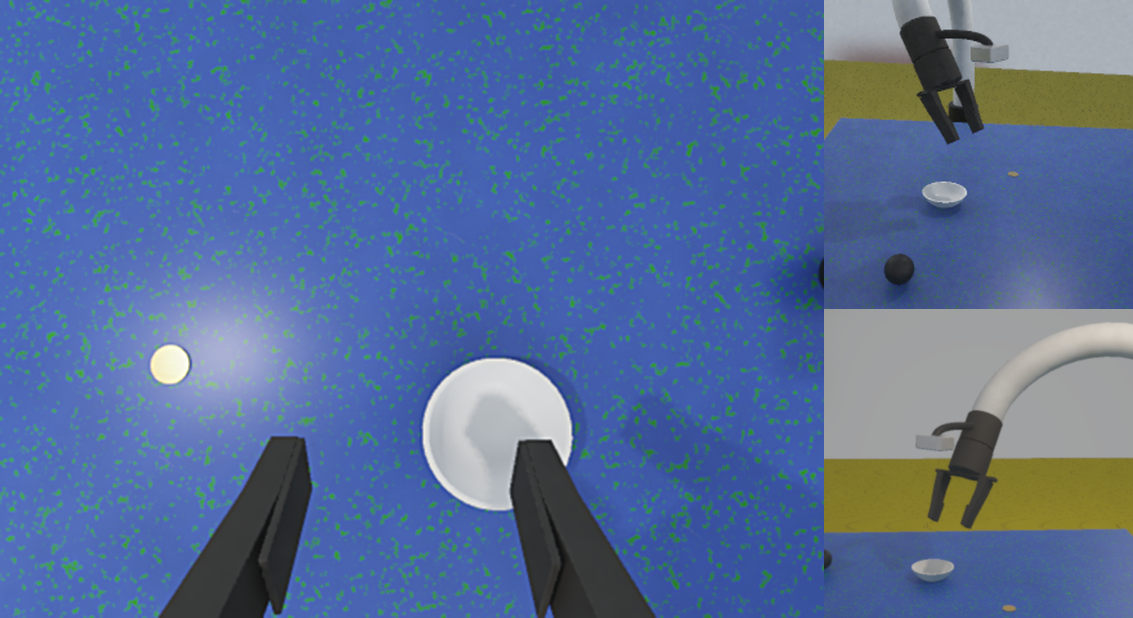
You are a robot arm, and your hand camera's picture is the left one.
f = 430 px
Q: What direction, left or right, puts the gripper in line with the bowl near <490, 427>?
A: right
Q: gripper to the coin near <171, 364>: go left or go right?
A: left
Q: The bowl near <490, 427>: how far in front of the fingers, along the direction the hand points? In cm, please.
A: 8.8
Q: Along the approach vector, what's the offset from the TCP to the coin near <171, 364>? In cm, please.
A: 10.9
